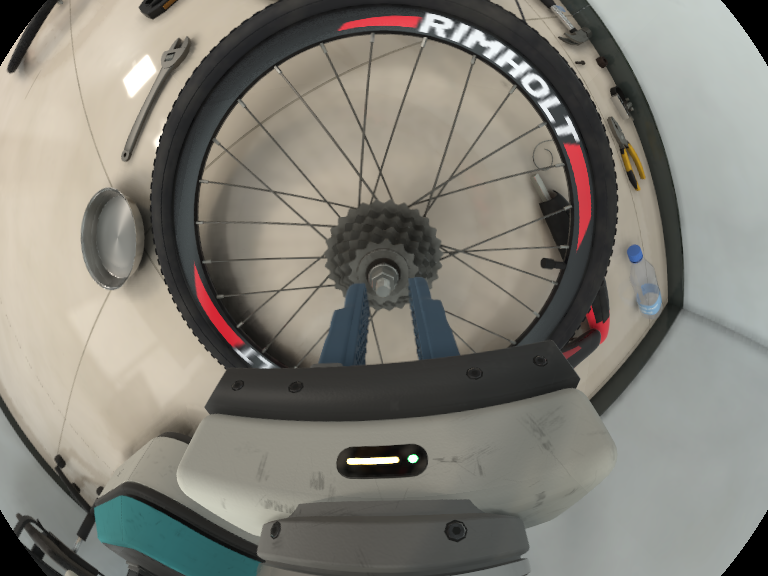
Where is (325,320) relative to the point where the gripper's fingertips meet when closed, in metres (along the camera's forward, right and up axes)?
(0.183, -0.080, -0.039)

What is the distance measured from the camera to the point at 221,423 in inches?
2.24

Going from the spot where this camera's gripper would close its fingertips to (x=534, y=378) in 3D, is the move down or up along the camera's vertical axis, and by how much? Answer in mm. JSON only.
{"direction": "down", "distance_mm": 20}

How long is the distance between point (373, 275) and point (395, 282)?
0.018 m

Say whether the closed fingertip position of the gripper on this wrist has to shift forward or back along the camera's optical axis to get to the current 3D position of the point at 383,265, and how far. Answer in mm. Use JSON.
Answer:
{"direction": "forward", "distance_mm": 19}

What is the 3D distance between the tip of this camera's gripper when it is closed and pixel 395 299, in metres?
0.042

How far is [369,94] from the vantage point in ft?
0.909

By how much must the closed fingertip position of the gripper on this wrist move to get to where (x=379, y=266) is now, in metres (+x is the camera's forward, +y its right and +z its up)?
(0.020, -0.006, 0.019)

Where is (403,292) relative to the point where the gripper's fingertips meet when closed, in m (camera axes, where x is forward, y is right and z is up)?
(0.039, 0.012, 0.001)

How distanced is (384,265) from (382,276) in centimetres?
1.0

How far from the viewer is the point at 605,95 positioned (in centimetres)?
30.5

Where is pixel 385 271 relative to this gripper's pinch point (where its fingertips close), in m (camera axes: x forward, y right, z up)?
(0.016, -0.002, 0.015)

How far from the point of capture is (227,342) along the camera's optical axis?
288 millimetres

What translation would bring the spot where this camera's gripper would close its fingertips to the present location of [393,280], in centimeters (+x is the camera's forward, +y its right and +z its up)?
(1.4, 0.4, 0.9)

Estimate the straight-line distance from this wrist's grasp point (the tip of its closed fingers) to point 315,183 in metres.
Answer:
0.207

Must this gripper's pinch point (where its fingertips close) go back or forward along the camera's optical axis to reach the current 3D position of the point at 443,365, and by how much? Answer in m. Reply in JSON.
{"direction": "back", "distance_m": 0.091}

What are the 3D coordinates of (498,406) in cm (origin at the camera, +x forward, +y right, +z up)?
(5.7, 2.8, -2.9)

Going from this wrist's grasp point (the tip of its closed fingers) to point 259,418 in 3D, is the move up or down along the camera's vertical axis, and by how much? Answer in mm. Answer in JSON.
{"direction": "down", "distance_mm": 32}

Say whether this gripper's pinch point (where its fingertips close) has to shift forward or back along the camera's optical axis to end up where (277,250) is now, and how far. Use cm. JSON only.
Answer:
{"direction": "forward", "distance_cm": 15.1}
